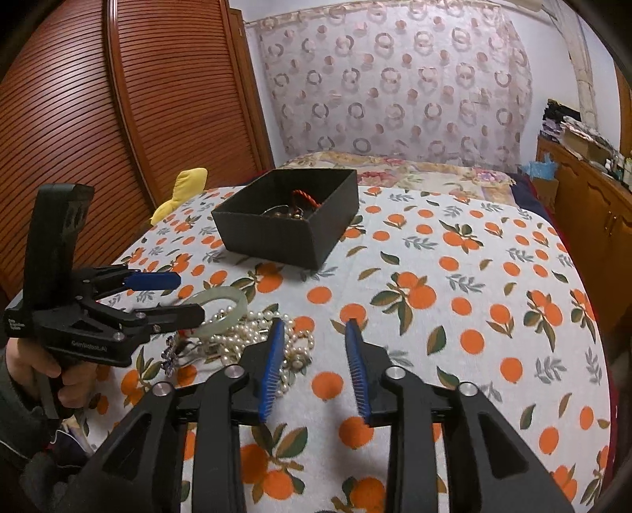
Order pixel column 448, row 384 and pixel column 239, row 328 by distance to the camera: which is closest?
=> pixel column 448, row 384
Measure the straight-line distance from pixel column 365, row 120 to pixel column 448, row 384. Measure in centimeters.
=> 213.1 cm
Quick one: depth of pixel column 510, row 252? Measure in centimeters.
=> 20.6 cm
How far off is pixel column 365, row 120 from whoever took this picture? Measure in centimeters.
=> 176.8 cm
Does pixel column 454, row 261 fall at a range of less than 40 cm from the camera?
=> yes
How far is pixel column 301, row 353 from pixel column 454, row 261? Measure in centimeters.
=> 17.0 cm
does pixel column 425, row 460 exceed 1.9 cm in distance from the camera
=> yes
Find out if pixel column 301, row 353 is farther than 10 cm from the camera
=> yes
